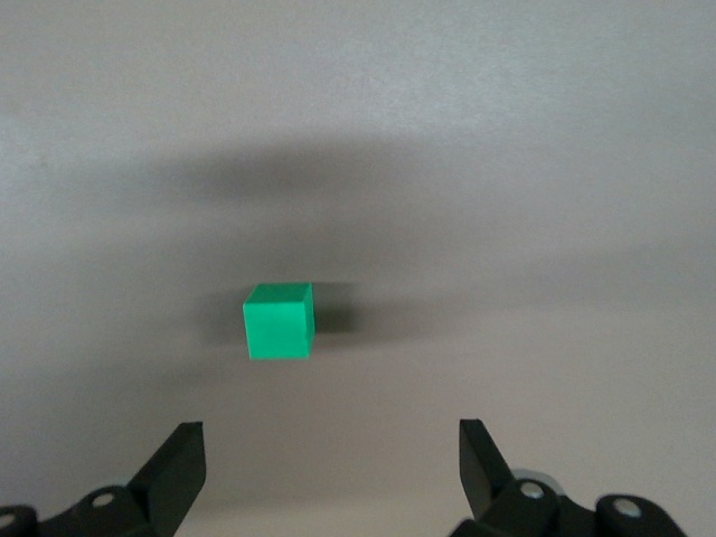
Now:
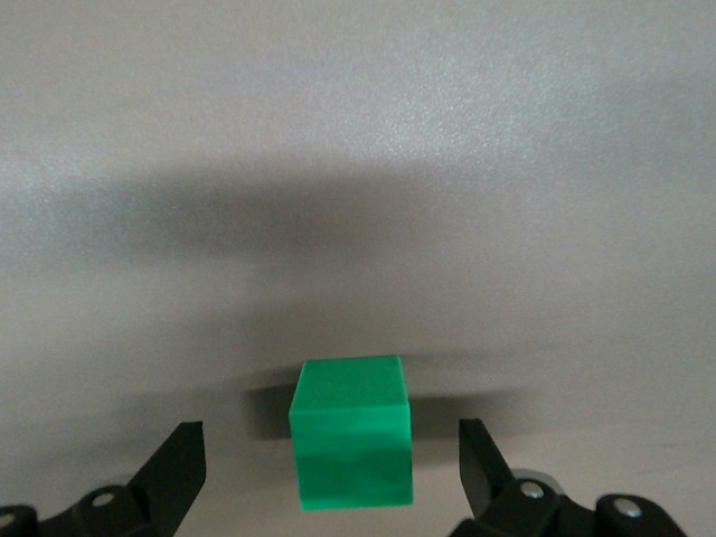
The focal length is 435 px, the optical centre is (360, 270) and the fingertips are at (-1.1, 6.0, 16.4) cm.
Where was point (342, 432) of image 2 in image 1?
[270, 315]
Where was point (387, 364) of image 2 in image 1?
[301, 286]
